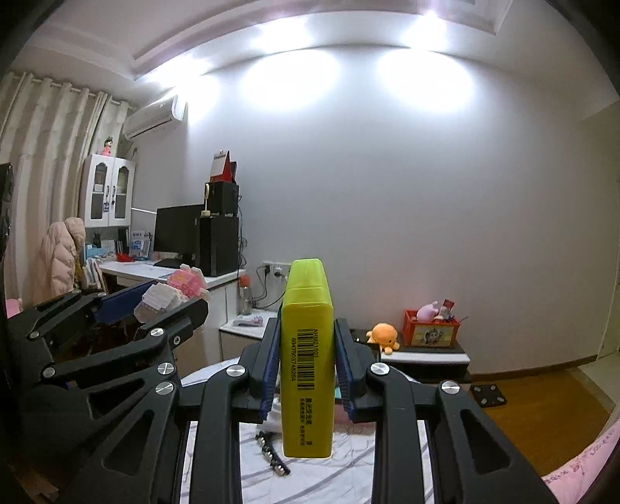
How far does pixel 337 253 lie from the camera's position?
4.893 feet

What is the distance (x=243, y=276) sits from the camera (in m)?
1.55

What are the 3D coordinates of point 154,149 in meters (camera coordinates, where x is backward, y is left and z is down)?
(-1.804, 1.487, -1.149)

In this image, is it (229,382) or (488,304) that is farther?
(488,304)

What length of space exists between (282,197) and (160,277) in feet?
3.06

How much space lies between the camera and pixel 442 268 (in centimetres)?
133.8

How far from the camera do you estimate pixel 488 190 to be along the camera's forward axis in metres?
1.19

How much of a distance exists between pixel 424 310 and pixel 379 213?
64.7cm

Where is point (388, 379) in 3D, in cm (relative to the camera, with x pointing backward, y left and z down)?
(-7.3, -2.9, 4.0)

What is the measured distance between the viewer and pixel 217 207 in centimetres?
135.4

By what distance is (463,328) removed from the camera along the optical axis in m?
1.33

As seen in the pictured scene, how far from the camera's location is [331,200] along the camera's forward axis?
145.9cm

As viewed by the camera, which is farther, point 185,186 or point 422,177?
point 185,186

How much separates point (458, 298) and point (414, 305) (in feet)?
1.05

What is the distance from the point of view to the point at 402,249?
1.39 meters

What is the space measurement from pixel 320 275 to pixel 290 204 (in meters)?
1.46

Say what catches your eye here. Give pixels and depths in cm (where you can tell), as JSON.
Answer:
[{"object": "black monitor", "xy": [176, 235], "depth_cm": 158.9}, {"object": "white desk", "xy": [155, 271]}, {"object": "orange plush octopus", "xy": [384, 337], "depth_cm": 118.5}]
